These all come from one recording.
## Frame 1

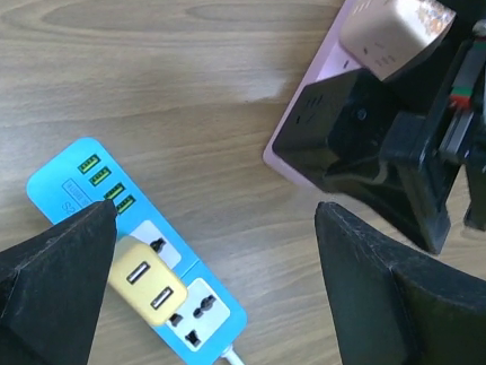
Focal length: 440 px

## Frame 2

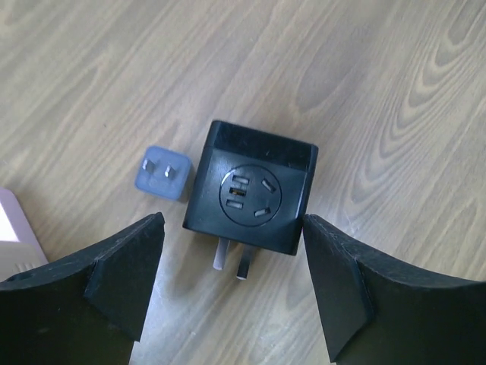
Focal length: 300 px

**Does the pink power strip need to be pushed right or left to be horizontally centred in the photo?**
right

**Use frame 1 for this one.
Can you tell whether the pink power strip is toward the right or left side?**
right

